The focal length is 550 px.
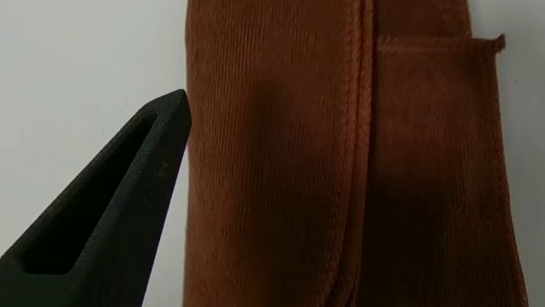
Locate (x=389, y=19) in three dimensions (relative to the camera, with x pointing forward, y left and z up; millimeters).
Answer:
(177, -39, 44)

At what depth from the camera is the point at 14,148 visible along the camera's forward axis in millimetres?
224

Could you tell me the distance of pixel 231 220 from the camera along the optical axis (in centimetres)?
16.9

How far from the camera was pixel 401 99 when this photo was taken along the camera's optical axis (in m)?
0.172

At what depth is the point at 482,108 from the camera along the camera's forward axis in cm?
17.2

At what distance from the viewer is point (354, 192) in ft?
0.527

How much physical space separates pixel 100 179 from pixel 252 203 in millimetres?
77

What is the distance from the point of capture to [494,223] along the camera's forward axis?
6.45 inches

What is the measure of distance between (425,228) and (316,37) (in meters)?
0.069

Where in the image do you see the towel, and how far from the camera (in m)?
[345, 161], 0.162 m

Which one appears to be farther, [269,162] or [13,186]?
[13,186]

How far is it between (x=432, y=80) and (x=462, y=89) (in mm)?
10

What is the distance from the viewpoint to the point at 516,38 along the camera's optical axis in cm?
21.9

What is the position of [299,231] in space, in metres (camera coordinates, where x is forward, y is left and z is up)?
(0.162, -0.008, -0.023)

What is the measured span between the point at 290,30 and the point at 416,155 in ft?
0.186

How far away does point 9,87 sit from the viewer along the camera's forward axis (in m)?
0.232

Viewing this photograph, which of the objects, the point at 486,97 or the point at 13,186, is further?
the point at 13,186
